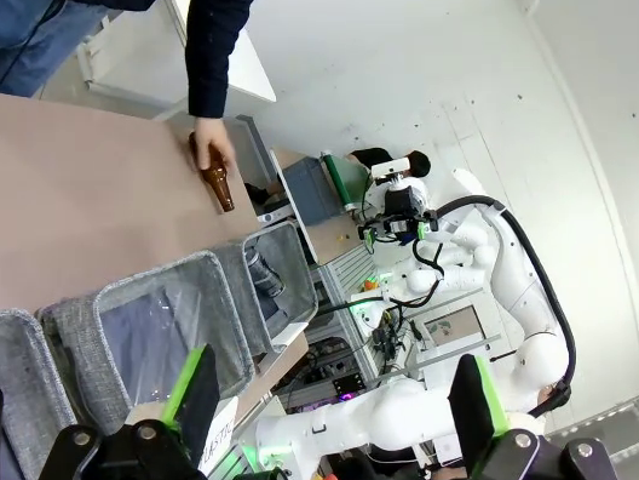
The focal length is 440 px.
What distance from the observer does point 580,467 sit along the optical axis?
8.1 centimetres

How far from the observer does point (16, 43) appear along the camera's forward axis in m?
0.604

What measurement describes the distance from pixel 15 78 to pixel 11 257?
1.523ft

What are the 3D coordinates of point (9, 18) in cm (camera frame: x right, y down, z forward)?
(-51.6, -38.3, 54.2)

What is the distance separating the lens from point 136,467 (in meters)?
0.090

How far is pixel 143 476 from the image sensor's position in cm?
9.0

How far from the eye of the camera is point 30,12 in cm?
56.0

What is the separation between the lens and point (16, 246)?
49.8 cm

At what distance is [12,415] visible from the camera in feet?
1.142

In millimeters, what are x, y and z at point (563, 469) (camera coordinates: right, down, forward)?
(61, 55, 86)

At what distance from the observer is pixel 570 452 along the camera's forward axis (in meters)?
0.087
